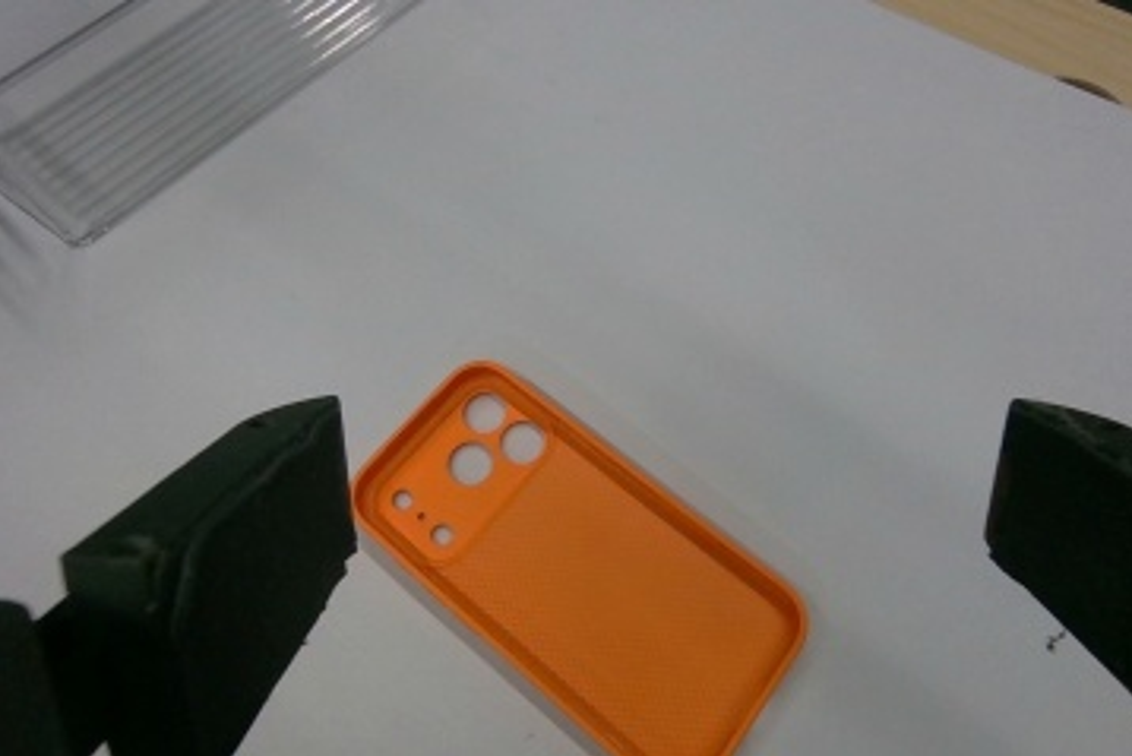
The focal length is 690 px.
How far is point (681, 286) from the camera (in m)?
0.281
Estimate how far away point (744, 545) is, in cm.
23.7
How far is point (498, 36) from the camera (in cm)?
34.9
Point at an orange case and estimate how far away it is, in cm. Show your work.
Location: (637, 615)
Edge pixels: (402, 430), (755, 712)
Span in the image = sqrt((755 - 402)^2 + (712 - 430)^2) = 452 px
Physical span ≈ 15.5 cm
Depth = focal length * physical span / span in the image = 690 * 15.5 / 452 = 23.7 cm
